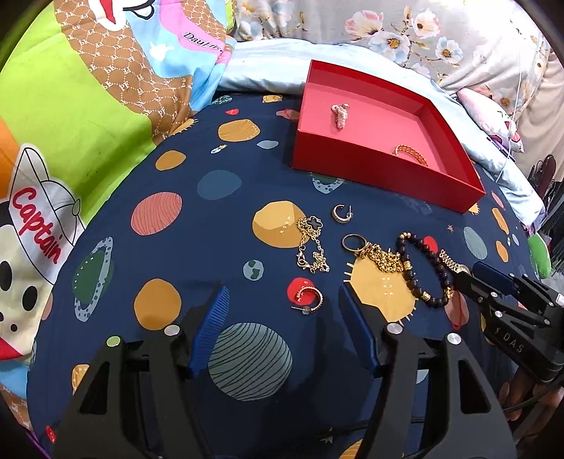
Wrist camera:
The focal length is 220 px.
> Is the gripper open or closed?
The gripper is open, with its two blue fingertips apart.
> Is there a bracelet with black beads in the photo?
Yes, there is.
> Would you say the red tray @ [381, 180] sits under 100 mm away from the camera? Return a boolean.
False
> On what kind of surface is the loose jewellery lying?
Dark blue fabric with multicoloured dots
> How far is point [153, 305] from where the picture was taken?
Its depth is about 117 mm.
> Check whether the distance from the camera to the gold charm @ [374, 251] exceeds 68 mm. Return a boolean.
True
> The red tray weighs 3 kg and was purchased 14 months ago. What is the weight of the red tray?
3 kg
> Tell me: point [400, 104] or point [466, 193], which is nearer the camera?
Pretty sure it's point [466, 193].
